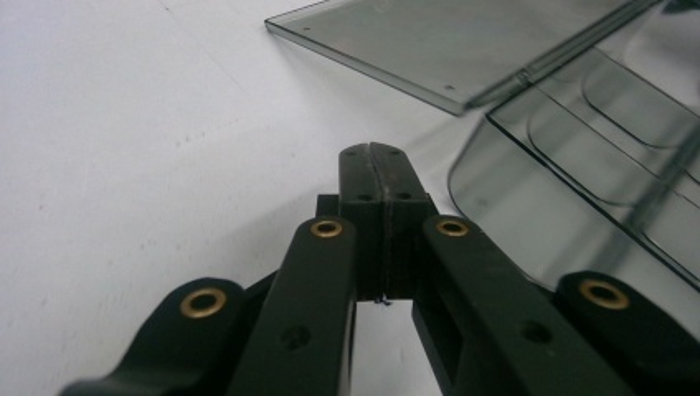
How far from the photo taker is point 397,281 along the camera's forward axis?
8.8cm

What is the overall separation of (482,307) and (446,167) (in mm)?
110

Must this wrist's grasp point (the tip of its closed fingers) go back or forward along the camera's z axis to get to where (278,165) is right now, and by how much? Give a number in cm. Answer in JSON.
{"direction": "forward", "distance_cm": 3.6}

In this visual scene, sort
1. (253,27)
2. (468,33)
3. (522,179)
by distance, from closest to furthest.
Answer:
(522,179) < (253,27) < (468,33)

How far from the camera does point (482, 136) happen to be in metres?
0.173

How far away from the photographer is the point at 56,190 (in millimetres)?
123

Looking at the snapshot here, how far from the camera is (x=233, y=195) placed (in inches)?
5.26

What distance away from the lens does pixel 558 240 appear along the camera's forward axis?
14.8 cm

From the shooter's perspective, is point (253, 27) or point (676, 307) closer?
point (676, 307)

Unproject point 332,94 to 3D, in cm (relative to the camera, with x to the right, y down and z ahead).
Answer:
(-0.8, -4.9, 17.1)

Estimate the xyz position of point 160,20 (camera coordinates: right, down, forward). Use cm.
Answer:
(-9.5, -8.9, 17.8)

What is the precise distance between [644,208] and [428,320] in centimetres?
15.0

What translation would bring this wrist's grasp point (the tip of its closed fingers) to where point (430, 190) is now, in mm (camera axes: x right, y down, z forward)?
(29, 1, 43)

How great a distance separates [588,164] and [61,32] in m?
0.256

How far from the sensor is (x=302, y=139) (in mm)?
153

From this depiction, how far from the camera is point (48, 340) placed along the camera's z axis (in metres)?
0.100

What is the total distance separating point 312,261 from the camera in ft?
0.222

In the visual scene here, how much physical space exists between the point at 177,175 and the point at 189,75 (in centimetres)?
5.5

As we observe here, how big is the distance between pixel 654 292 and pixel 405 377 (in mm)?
111

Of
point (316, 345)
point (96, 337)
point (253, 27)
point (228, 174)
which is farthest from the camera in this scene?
point (253, 27)

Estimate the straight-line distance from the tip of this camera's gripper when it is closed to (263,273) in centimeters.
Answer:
4.7

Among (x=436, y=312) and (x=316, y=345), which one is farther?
(x=436, y=312)

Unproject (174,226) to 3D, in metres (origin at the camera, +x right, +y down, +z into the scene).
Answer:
(-0.061, 0.010, 0.123)

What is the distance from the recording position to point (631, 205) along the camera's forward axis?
0.543 feet

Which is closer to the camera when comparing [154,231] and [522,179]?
[154,231]

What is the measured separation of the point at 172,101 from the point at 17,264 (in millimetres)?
80

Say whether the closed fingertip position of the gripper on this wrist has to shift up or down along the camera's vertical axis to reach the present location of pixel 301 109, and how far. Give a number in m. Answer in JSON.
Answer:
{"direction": "up", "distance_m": 0.035}
